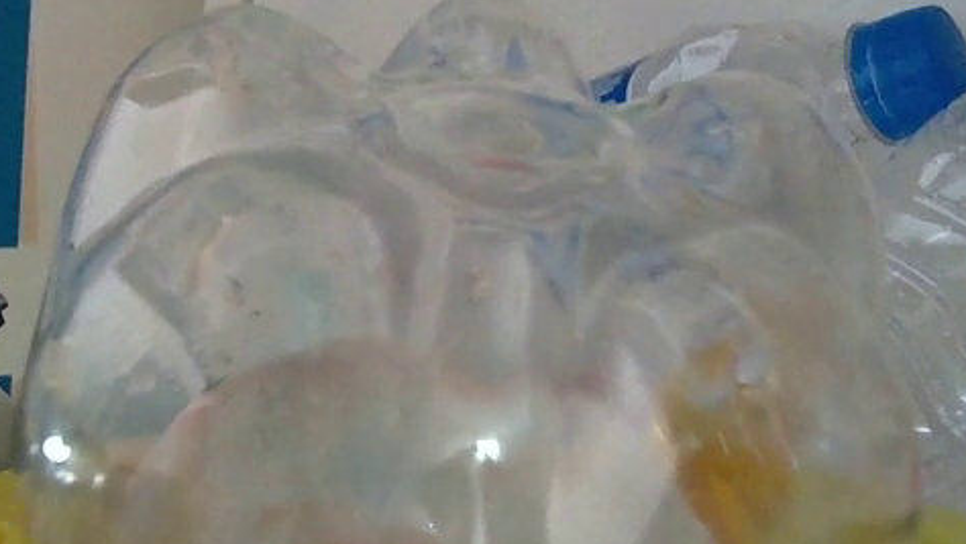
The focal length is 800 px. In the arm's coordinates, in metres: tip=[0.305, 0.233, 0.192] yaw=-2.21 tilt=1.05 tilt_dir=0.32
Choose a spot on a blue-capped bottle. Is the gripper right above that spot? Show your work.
Blue-capped bottle: at (885, 78)
Going straight down, the gripper lands at: (908, 381)
Gap right in the image ≈ -0.012 m
Gap up in the image ≈ 0.067 m
Image right, in the arm's axes = (cos(yaw), sin(yaw)) = (cos(-2.21), sin(-2.21)) = (-0.597, -0.803)
Image up, in the arm's axes = (-sin(yaw), cos(yaw)) = (0.803, -0.597)
Move = gap right × image right + gap up × image up = -0.012 × (-0.597, -0.803) + 0.067 × (0.803, -0.597) = (0.061, -0.030) m
Target = tip + move = (0.305, 0.233) + (0.061, -0.030) = (0.366, 0.203) m
Distance to move = √(0.061² + (-0.030)²) = 0.068 m
Lined up (within 0.02 m)? 0.068 ≥ 0.02, so no
